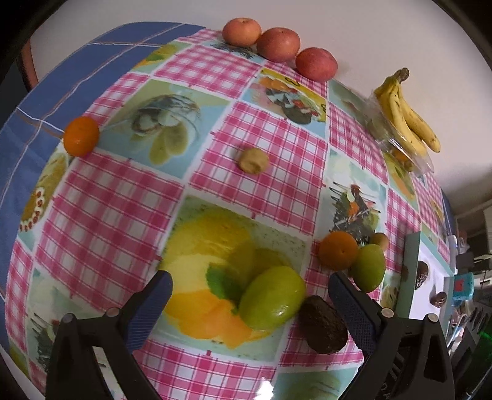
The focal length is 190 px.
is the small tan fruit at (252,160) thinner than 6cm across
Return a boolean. true
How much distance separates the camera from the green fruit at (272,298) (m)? 0.109m
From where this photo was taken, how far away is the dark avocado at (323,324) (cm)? 12.2cm
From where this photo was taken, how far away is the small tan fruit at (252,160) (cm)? 15.2cm
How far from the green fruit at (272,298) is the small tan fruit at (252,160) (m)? 0.107m
